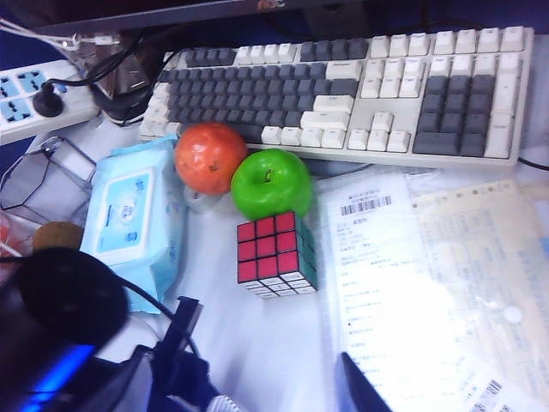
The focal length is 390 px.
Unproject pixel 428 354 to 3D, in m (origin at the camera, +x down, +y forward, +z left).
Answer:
(0.114, 0.298, -0.113)

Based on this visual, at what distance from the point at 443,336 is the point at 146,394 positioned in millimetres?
265

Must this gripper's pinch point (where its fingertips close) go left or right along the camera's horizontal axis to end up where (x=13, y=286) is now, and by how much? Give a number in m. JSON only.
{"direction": "left", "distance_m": 0.111}

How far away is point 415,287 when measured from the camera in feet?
1.07

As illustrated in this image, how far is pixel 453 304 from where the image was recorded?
30.8 centimetres

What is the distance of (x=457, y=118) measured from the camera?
344mm

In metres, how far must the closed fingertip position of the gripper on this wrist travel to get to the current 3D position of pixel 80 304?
0.14

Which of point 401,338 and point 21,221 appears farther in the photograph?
point 21,221

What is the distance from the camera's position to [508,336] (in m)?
0.28

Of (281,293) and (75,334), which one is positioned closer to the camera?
(75,334)

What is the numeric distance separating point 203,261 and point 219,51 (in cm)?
26.8

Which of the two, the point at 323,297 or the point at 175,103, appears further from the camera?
the point at 175,103

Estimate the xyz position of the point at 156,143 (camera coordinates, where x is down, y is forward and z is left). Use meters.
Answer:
(-0.076, 0.491, 0.154)

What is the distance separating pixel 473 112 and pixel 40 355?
0.36 meters

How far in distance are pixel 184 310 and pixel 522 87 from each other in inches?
13.18

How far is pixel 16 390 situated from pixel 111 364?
0.08 m

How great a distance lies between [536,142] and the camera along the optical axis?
351mm

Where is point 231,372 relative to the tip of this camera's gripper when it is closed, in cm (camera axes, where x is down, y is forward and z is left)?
(11.8, 26.8, 3.6)

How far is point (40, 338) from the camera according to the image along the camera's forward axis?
17.4cm

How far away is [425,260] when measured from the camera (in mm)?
332

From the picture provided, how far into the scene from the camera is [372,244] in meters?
0.36

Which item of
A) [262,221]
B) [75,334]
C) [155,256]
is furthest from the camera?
[155,256]

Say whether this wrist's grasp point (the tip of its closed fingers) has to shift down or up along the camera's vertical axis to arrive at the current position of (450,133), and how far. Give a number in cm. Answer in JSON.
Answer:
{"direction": "up", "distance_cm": 10.0}

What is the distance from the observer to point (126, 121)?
0.58 meters

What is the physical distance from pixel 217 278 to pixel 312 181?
0.14m

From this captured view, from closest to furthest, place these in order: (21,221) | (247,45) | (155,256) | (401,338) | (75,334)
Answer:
(75,334) < (401,338) < (155,256) < (21,221) < (247,45)

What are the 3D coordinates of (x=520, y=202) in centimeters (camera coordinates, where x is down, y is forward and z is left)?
(-0.2, 32.7, -20.1)
